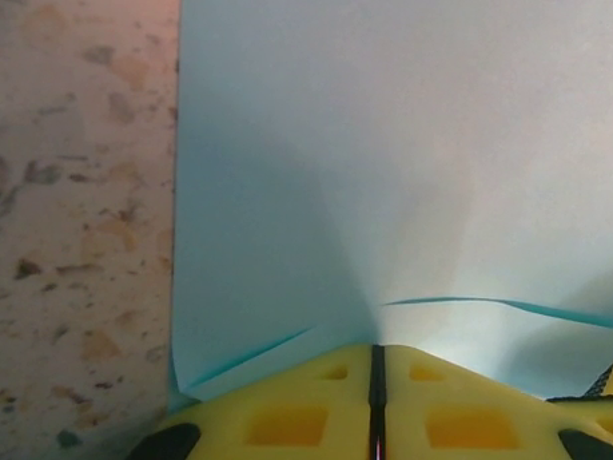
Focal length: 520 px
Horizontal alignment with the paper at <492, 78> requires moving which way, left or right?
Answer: Confirmed: right.
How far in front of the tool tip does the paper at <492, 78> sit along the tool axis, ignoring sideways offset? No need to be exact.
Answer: 1 centimetre along the approach axis.
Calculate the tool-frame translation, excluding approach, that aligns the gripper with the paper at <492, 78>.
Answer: It's 0.7 inches right and 2.0 inches up.
